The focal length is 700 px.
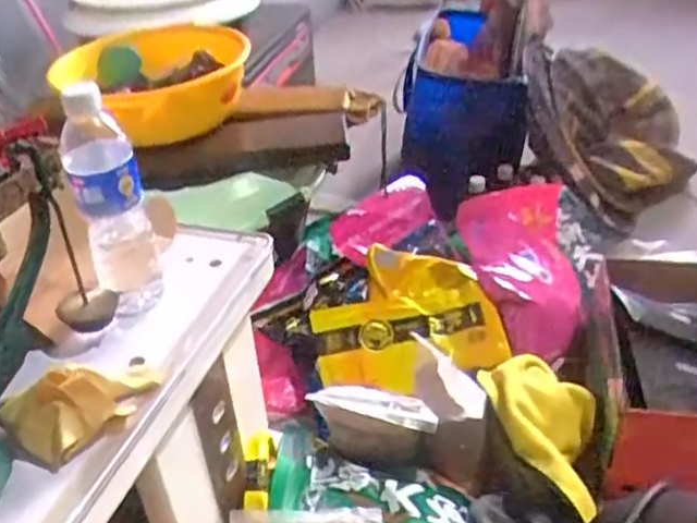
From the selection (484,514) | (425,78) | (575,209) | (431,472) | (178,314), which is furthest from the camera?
(425,78)

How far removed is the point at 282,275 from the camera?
108.0cm

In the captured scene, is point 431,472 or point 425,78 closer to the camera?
point 431,472

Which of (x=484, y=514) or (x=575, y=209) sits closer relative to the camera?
(x=484, y=514)

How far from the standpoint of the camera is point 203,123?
1008 mm

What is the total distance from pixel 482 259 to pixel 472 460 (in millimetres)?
322

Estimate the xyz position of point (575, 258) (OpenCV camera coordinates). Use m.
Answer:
(0.374, -0.004, 1.179)

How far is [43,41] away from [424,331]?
0.813 metres

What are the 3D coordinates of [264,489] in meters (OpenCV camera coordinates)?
(-0.100, 0.270, 0.824)

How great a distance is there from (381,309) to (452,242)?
0.191m

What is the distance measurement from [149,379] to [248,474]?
27.0 cm

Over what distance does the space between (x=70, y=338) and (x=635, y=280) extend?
77.5cm

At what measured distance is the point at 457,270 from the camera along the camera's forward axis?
1.089m

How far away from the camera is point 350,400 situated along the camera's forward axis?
0.889m

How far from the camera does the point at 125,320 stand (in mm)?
691

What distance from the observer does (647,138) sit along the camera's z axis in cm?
156.1

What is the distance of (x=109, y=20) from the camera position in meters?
1.293

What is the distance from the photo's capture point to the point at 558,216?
118.7 cm

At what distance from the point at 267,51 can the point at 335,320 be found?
900 millimetres

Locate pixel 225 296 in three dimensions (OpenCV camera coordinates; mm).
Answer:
(-133, 38, 750)

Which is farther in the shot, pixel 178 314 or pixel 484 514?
pixel 484 514

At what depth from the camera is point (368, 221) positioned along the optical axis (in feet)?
3.753

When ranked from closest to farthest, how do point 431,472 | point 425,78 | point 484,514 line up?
point 484,514 < point 431,472 < point 425,78
